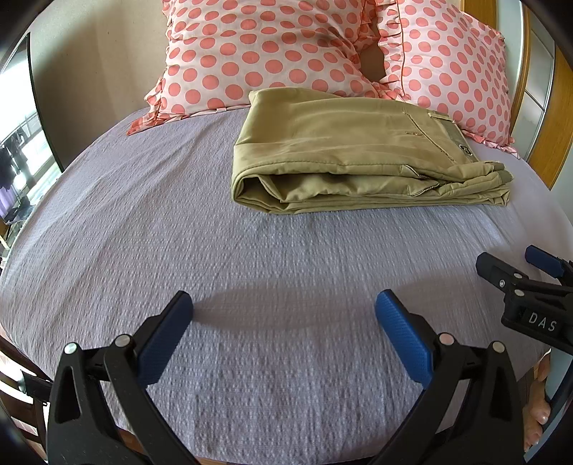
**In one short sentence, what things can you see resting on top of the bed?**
Two patterned pillows and an olive-green piece of fabric are on the bed.

**Measure how far the lavender bed sheet near (250, 271) and the point at (141, 274) are from each other. Say it as you would aloud.**
Seven centimetres.

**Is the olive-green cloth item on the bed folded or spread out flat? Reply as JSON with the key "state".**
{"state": "folded"}

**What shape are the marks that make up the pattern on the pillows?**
Round dots

**What's the camera's distance to the point at (400, 309)? Say it as you would aloud.**
Eight centimetres.

**How far off is the lavender bed sheet near (250, 271) from whoever took this picture? Say it as you would aloud.**
Twelve centimetres.

